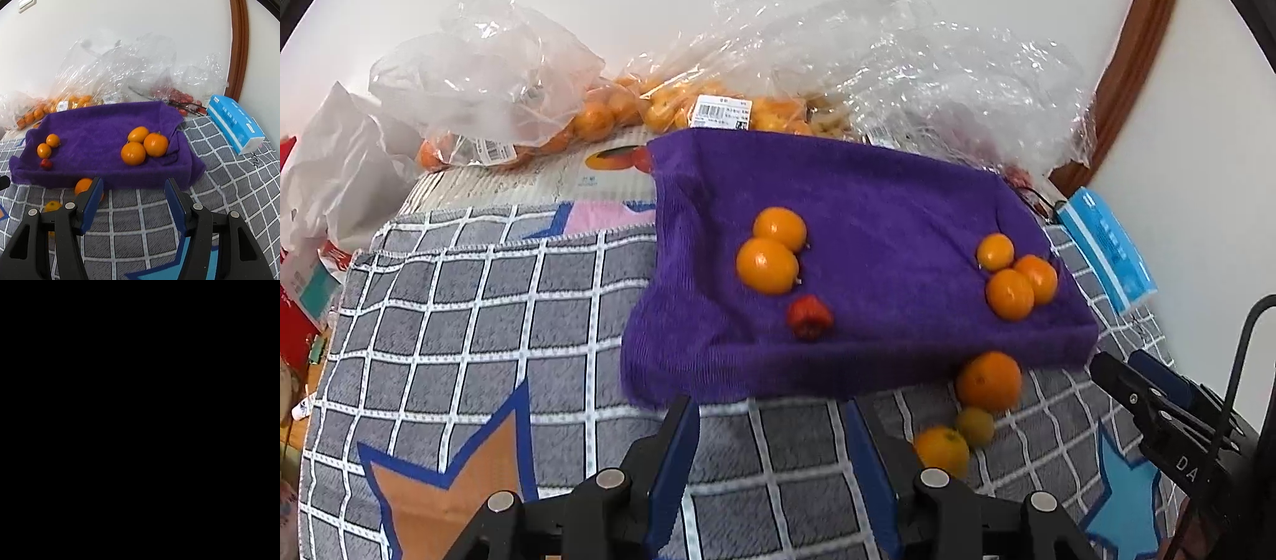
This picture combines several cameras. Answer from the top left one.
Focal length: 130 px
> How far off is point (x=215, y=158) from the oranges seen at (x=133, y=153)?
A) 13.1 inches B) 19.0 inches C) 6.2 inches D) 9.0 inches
C) 6.2 inches
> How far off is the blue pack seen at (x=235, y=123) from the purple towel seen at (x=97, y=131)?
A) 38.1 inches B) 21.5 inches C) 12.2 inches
C) 12.2 inches
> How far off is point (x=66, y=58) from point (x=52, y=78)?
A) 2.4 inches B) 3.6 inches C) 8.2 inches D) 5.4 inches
D) 5.4 inches
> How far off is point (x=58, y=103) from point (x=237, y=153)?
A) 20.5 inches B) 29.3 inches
A) 20.5 inches
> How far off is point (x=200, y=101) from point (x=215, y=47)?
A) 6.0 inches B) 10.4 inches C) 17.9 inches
B) 10.4 inches
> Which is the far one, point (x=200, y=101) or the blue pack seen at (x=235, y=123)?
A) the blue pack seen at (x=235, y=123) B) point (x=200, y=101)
B) point (x=200, y=101)
